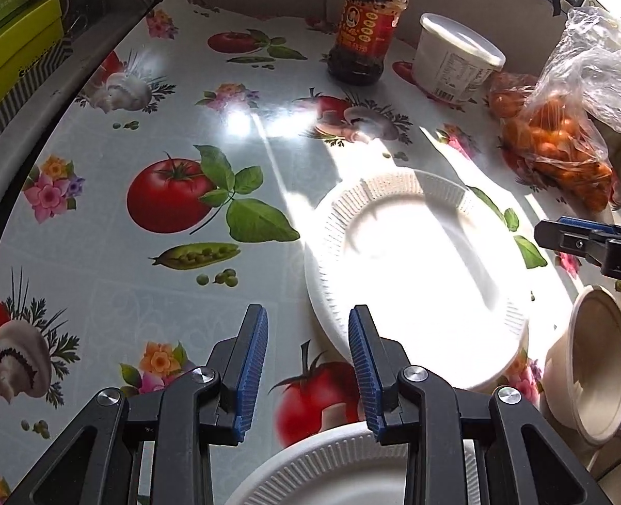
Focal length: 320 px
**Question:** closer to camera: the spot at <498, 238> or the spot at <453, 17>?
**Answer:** spot at <498, 238>

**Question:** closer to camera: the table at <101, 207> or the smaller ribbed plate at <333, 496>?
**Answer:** smaller ribbed plate

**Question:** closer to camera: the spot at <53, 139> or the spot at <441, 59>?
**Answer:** spot at <53, 139>

